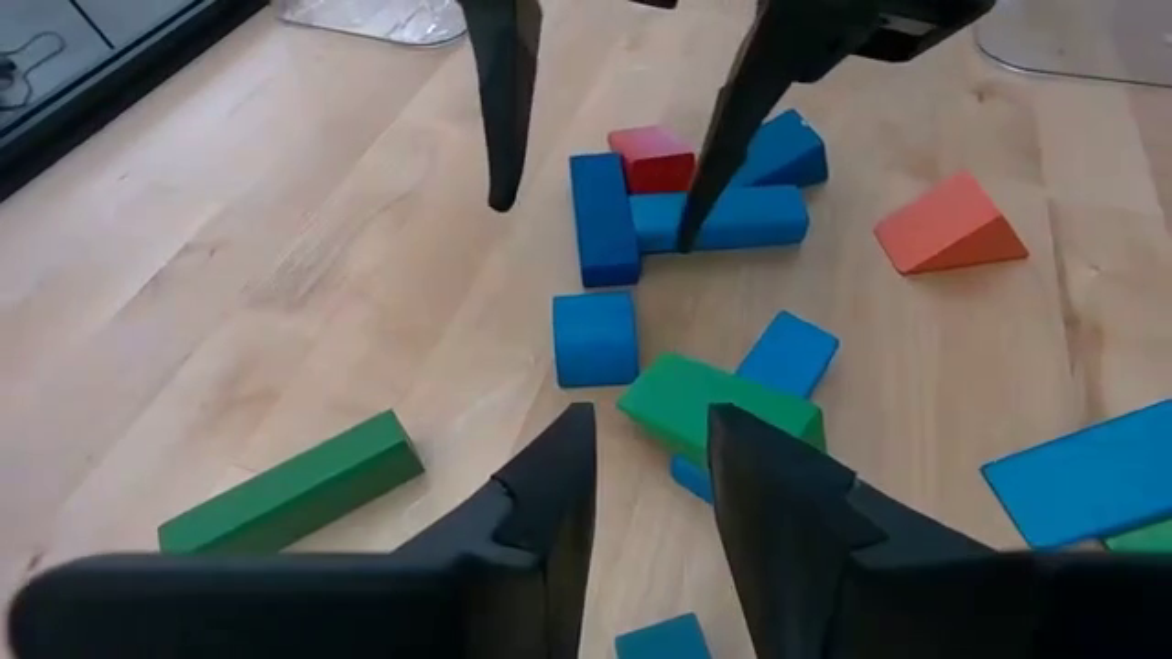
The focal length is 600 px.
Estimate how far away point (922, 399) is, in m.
0.216
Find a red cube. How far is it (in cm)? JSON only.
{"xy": [651, 156], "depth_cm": 26.4}
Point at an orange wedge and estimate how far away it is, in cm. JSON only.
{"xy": [949, 224], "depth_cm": 24.2}
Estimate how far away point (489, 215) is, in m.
0.280
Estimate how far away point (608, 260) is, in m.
0.242
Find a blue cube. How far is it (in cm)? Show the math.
Pixel: (596, 339)
Edge pixels: (592, 293), (598, 385)
Apparent size = √((598 - 592)² + (385 - 293)²) = 92 px
True size ≈ 3.5 cm
Depth = focal length · true size / apparent size = 600 · 3.5 / 92 = 22.8 cm
